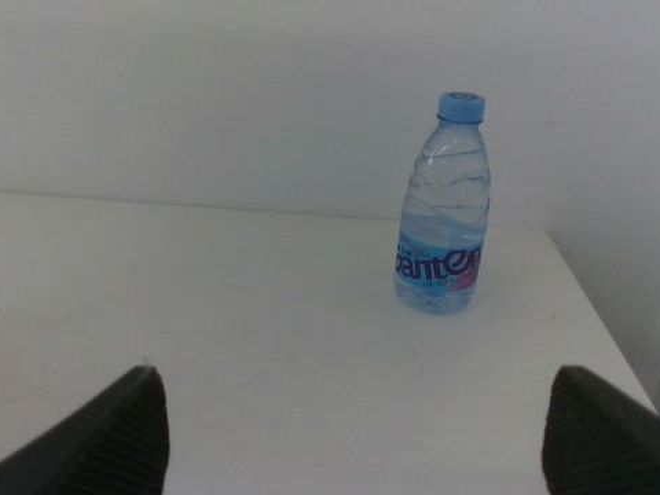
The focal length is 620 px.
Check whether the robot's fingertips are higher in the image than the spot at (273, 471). yes
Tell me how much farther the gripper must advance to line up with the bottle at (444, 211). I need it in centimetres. ~32.8 centimetres
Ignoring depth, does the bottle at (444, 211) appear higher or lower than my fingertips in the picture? higher
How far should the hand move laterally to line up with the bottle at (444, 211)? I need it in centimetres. 7.9 centimetres to the right
